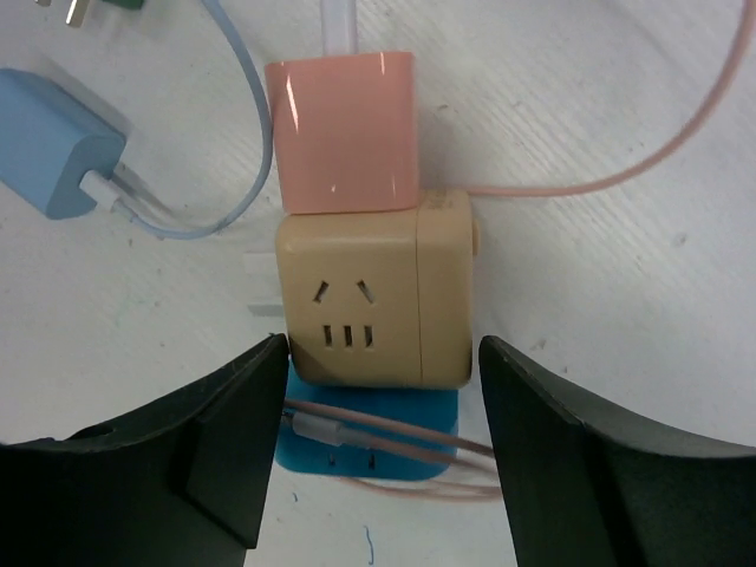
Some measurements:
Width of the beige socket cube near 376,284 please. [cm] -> Around 5.5 centimetres across.
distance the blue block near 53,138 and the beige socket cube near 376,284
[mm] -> About 141 millimetres.
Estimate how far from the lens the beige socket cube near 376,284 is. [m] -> 0.134 metres, roughly.
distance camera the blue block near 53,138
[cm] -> 17.4 centimetres or so.
